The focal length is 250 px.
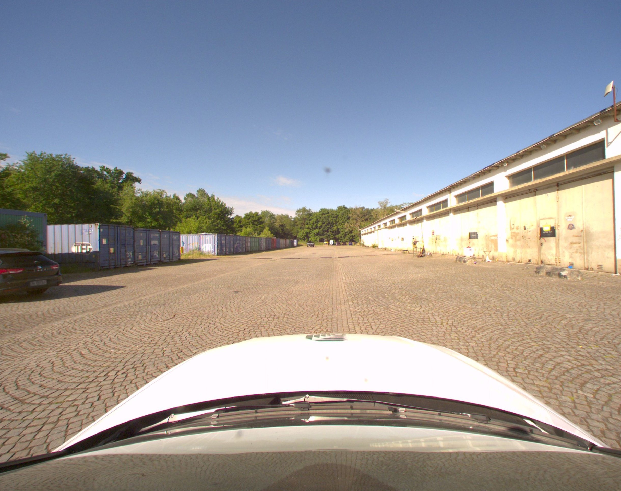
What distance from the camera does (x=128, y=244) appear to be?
16704 millimetres

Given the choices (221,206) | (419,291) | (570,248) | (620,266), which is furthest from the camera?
(221,206)

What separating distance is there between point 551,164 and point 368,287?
10.5 m

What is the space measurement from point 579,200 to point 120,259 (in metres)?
23.7

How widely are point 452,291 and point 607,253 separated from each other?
22.7 feet

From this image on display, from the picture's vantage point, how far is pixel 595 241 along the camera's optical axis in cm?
877

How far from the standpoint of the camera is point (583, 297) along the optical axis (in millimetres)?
5409

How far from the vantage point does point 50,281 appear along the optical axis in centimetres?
768

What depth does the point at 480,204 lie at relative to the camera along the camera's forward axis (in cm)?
1590

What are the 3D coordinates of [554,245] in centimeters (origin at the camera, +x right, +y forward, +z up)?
(1090, 1050, 0)

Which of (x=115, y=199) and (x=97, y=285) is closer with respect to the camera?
(x=97, y=285)

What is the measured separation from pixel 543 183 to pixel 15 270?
1930cm

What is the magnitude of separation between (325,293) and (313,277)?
11.4ft

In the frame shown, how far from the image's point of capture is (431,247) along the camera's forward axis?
24.5 meters

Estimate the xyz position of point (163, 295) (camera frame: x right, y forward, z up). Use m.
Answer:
(-4.50, 7.91, -1.52)

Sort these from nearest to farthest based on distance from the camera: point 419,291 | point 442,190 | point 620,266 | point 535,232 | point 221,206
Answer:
1. point 419,291
2. point 620,266
3. point 535,232
4. point 442,190
5. point 221,206

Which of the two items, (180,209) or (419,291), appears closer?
(419,291)

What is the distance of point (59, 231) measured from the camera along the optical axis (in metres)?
14.8

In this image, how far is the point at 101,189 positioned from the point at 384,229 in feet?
147

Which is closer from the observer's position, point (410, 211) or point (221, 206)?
point (410, 211)

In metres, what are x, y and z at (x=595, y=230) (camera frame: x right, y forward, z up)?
(10.72, 8.75, 0.55)

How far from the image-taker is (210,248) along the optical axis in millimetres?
29355

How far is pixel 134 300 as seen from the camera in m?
7.62
